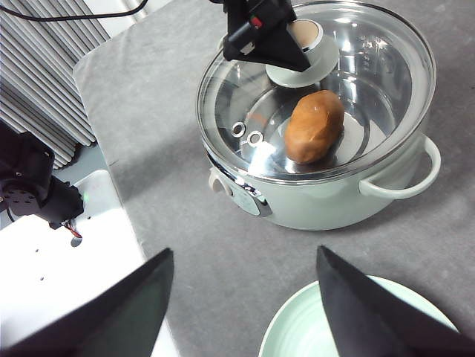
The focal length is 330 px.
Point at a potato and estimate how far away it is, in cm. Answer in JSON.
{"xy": [315, 124], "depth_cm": 36.4}
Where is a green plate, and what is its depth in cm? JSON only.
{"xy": [297, 331], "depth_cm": 35.8}
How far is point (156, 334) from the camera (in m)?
0.106
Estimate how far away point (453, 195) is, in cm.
38.9
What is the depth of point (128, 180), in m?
0.534
